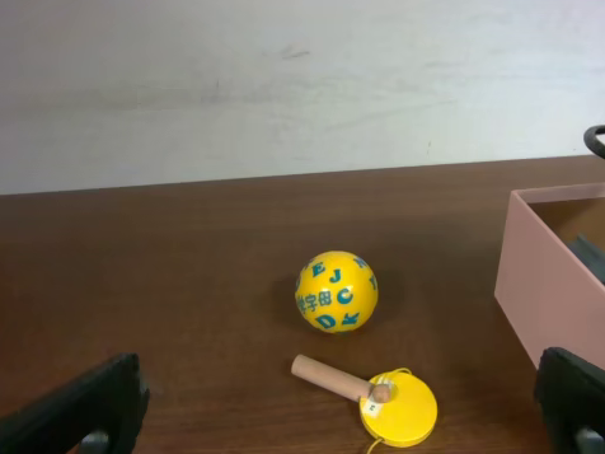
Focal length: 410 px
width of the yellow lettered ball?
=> 64 mm
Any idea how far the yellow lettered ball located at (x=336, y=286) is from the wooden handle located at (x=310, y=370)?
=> 65 mm
